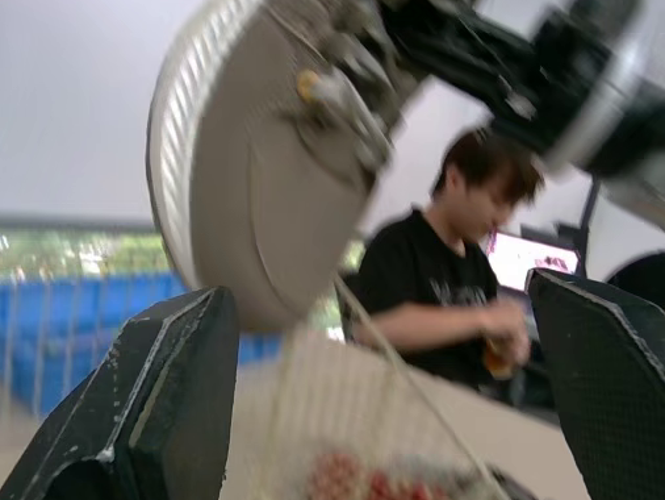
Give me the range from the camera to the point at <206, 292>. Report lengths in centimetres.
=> Roughly 8.5cm.
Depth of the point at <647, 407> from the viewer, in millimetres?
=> Roughly 64mm.
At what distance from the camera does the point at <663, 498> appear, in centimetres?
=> Roughly 6.1cm.
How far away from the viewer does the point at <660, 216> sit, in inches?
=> Roughly 9.4in.
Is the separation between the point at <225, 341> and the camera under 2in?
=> Nope.
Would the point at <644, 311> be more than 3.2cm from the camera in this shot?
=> Yep.
